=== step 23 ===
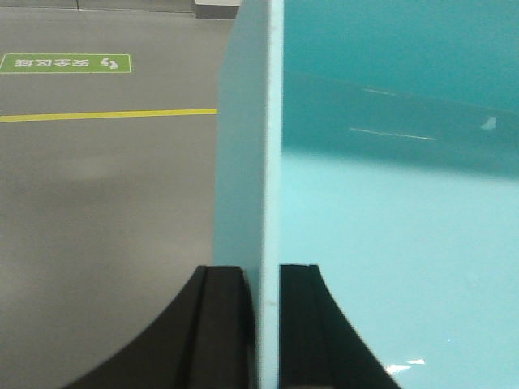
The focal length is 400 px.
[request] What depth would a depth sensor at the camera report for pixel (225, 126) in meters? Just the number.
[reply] 0.170
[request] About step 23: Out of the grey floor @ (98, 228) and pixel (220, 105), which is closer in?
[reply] pixel (220, 105)
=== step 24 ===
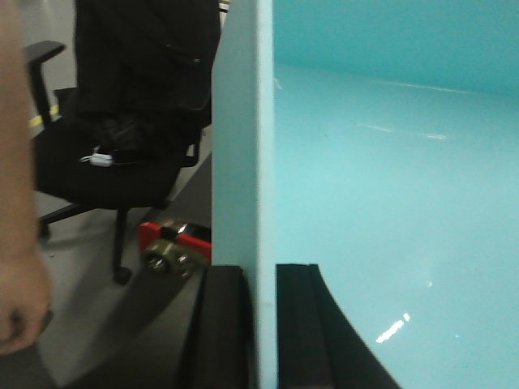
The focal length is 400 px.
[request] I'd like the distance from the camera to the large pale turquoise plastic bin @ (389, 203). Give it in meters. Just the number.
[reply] 0.221
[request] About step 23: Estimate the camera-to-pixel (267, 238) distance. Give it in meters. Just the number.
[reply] 0.105
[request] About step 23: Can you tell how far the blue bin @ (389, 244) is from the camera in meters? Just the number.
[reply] 0.205
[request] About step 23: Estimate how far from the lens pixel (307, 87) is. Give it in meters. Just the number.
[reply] 0.221
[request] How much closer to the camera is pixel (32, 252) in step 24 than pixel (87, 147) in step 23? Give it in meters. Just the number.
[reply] 1.483
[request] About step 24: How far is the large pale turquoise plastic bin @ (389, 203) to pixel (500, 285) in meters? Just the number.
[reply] 0.073
